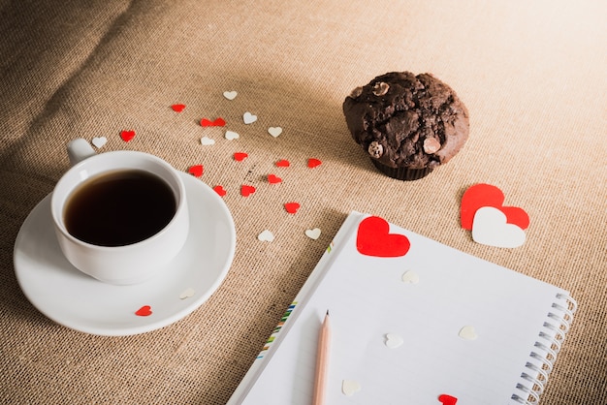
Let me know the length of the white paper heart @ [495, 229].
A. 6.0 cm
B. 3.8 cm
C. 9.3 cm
B. 3.8 cm
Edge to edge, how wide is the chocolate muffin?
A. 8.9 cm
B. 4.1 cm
A. 8.9 cm
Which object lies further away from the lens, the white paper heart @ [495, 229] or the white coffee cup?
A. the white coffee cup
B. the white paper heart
B. the white paper heart
